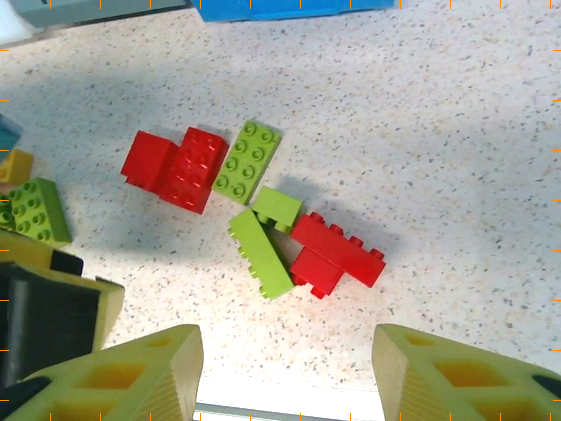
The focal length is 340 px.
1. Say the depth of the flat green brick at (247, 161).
27.2 centimetres
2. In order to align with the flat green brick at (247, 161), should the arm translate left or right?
left
